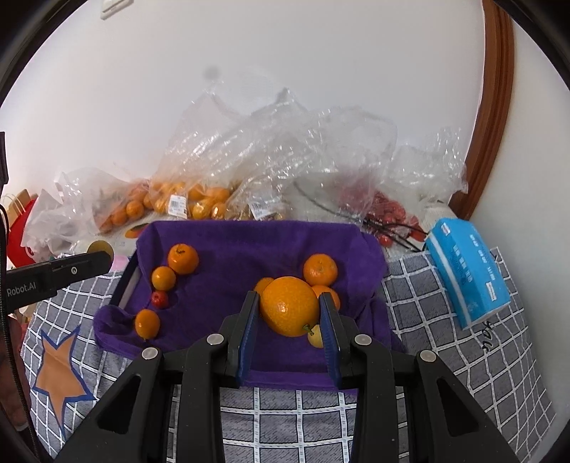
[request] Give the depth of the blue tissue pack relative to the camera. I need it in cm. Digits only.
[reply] 21.3
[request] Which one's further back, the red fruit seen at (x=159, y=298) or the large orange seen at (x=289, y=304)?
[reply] red fruit
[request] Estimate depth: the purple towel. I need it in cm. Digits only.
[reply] 30.6
